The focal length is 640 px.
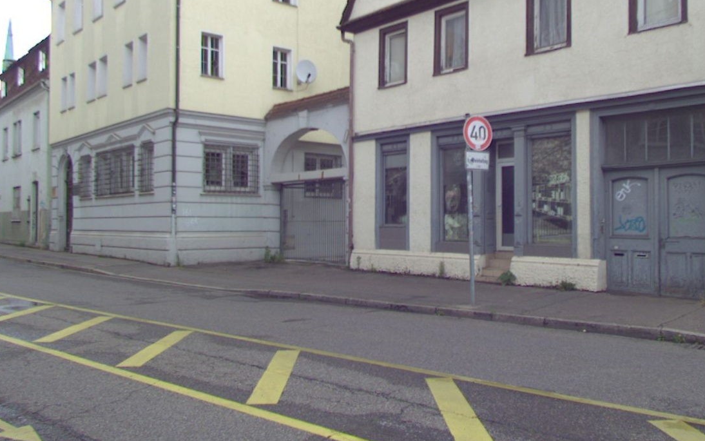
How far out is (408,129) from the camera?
1594 cm

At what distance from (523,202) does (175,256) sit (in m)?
10.6

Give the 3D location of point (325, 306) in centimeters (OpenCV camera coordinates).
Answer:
(-48, 152, 1176)

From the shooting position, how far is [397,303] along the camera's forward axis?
11.4m

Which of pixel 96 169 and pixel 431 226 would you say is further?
pixel 96 169

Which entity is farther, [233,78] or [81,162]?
[81,162]

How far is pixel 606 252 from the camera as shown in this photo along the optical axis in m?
12.2

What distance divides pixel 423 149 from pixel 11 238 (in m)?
26.4

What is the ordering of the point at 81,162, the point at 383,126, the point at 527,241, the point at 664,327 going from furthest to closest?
the point at 81,162 → the point at 383,126 → the point at 527,241 → the point at 664,327

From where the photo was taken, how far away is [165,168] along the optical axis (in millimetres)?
19307

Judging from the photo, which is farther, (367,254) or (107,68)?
(107,68)

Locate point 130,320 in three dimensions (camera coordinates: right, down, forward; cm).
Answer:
(-319, 139, 948)

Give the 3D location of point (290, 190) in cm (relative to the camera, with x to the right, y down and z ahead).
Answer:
(-206, -99, 2184)

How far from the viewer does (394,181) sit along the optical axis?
16669mm

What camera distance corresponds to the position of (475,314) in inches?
408

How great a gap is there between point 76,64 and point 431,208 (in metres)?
17.0

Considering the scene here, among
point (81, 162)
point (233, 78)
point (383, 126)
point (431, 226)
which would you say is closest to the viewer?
point (431, 226)

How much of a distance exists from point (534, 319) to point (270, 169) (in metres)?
13.0

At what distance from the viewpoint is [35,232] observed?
100ft

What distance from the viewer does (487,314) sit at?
1020 centimetres

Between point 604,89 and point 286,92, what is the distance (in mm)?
11969

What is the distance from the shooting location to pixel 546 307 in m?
10.6

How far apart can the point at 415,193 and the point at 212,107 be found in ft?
25.1
